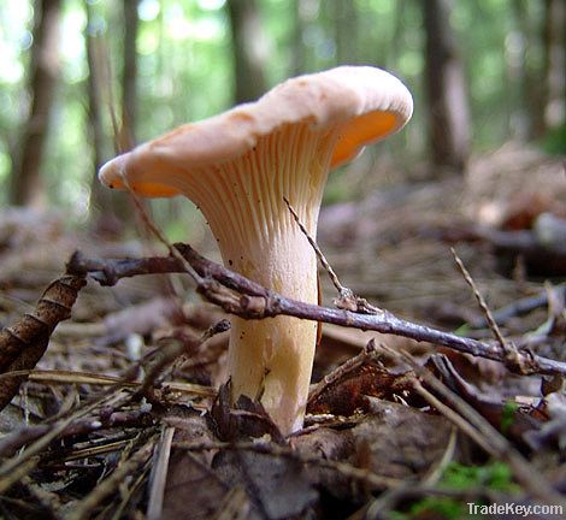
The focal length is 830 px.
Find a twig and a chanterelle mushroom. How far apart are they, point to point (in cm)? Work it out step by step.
Twig: at (296, 456), depth ≈ 14.4 cm
Chanterelle mushroom: at (259, 211), depth ≈ 17.2 cm
Gap across the image ≈ 4.5 cm
Depth gap = 17.2 - 14.4 = 2.8 cm
Total distance = sqrt(gap across the image^2 + depth gap^2) = sqrt(4.5^2 + 2.8^2) = 5.3 cm
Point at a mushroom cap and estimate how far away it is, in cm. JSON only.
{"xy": [275, 110], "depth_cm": 14.5}
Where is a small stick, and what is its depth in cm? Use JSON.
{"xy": [491, 323], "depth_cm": 16.0}
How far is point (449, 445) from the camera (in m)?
0.147
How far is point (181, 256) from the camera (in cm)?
15.7
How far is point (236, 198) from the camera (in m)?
0.170
